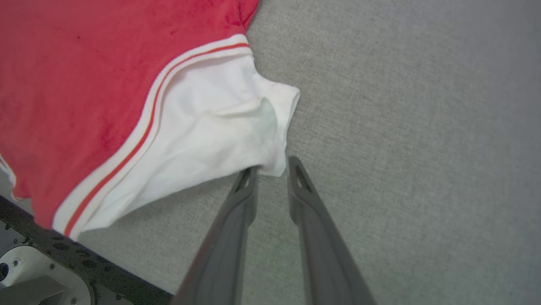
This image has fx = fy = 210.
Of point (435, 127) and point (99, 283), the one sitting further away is point (99, 283).
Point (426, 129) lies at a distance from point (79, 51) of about 25.0 cm.
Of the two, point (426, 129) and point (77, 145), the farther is point (426, 129).
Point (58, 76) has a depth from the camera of 13.0 cm.
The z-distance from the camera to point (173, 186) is 11.2 cm.
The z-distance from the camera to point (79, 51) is 13.5 cm.
